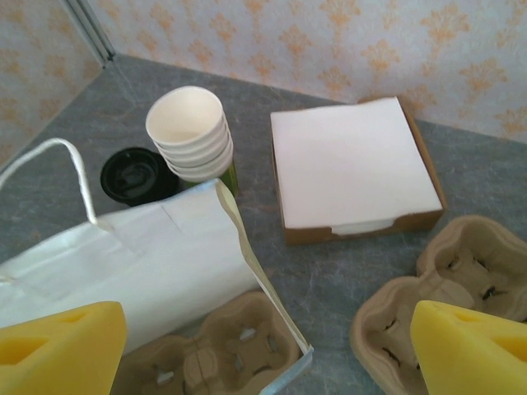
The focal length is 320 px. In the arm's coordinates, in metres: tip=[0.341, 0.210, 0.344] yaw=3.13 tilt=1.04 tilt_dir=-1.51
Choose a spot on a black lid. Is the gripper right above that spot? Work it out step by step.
Black lid: pixel (136, 176)
Where the gripper would land: (303, 383)
Offset right in the image ≈ -0.234 m
Offset up in the image ≈ 0.271 m
Image right, in the arm's axes = (cos(yaw), sin(yaw)) = (cos(3.13), sin(3.13)) = (-1.000, 0.012)
Image up, in the arm's axes = (-sin(yaw), cos(yaw)) = (-0.012, -1.000)
Move = offset right × image right + offset up × image up = -0.234 × (-1.000, 0.012) + 0.271 × (-0.012, -1.000) = (0.231, -0.274) m
Target = tip + move = (0.341, 0.210) + (0.231, -0.274) = (0.572, -0.064) m
Length of the move = √(0.231² + (-0.274)²) = 0.358 m
Lined up (within 0.02 m)? 0.358 ≥ 0.02, so no
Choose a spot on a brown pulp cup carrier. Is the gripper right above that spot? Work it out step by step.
Brown pulp cup carrier: pixel (473, 265)
Where the gripper would land: (303, 383)
Offset right in the image ≈ 0.206 m
Offset up in the image ≈ 0.114 m
Image right, in the arm's axes = (cos(yaw), sin(yaw)) = (cos(3.13), sin(3.13)) = (-1.000, 0.012)
Image up, in the arm's axes = (-sin(yaw), cos(yaw)) = (-0.012, -1.000)
Move = offset right × image right + offset up × image up = 0.206 × (-1.000, 0.012) + 0.114 × (-0.012, -1.000) = (-0.207, -0.112) m
Target = tip + move = (0.341, 0.210) + (-0.207, -0.112) = (0.134, 0.098) m
Length of the move = √((-0.207)² + (-0.112)²) = 0.235 m
Lined up (within 0.02 m)? 0.235 ≥ 0.02, so no
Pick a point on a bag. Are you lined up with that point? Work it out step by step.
Bag: pixel (165, 258)
Where the gripper would land: (303, 383)
Offset right in the image ≈ -0.093 m
Offset up in the image ≈ 0.072 m
Image right, in the arm's axes = (cos(yaw), sin(yaw)) = (cos(3.13), sin(3.13)) = (-1.000, 0.012)
Image up, in the arm's axes = (-sin(yaw), cos(yaw)) = (-0.012, -1.000)
Move = offset right × image right + offset up × image up = -0.093 × (-1.000, 0.012) + 0.072 × (-0.012, -1.000) = (0.092, -0.073) m
Target = tip + move = (0.341, 0.210) + (0.092, -0.073) = (0.433, 0.137) m
Length of the move = √(0.092² + (-0.073)²) = 0.117 m
Lined up (within 0.02 m)? 0.117 ≥ 0.02, so no
